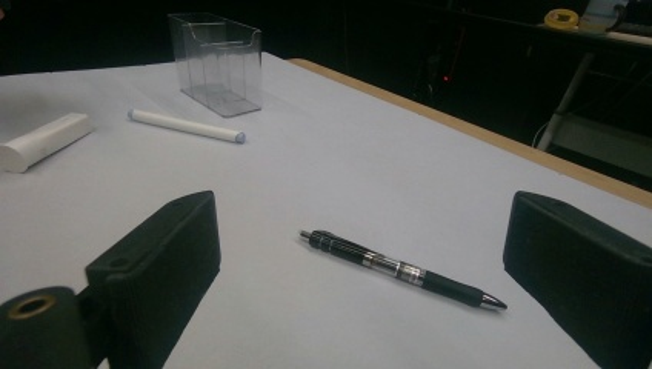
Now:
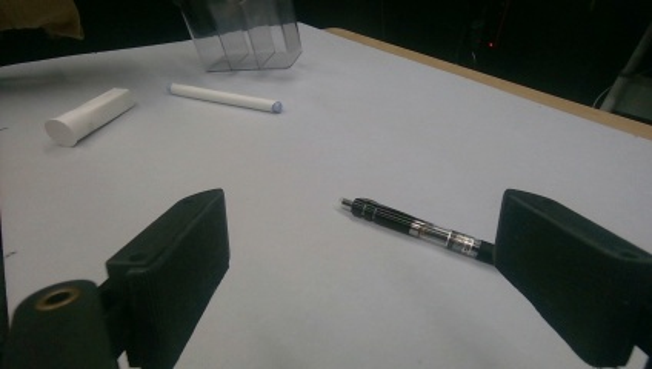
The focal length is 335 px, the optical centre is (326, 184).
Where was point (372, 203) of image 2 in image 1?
[329, 236]
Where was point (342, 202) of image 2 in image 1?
[300, 234]
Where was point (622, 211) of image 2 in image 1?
hidden
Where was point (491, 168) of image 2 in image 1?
[438, 201]
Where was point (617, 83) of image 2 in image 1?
[552, 120]
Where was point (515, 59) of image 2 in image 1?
[467, 94]
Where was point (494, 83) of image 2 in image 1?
[444, 120]
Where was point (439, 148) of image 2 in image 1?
[392, 181]
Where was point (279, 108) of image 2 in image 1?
[242, 139]
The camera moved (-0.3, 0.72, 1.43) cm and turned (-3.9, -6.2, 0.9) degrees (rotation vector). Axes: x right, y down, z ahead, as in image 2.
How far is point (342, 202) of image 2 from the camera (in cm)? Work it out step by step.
Same point in image 1: (300, 234)
Lens distortion: small
Corrected for the turn = (300, 234) rotated by (3.9, 6.2, -0.9) degrees = (337, 211)
Parallax in y = 211 - 202 = 9 px, too small to triangulate
Depth: about 24.0 cm
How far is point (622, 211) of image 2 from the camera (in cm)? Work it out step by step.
Same point in image 1: hidden, so can't triangulate
Depth: about 24.6 cm
